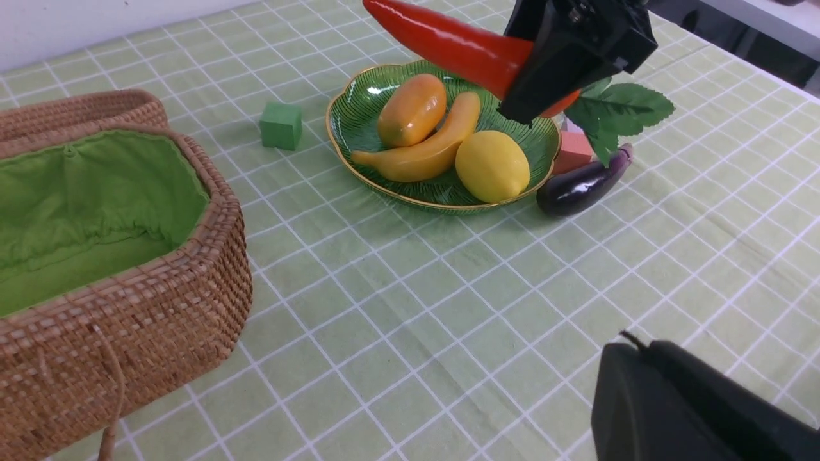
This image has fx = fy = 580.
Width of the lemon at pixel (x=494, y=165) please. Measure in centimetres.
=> 6.4
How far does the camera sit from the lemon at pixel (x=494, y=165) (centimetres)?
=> 54.6
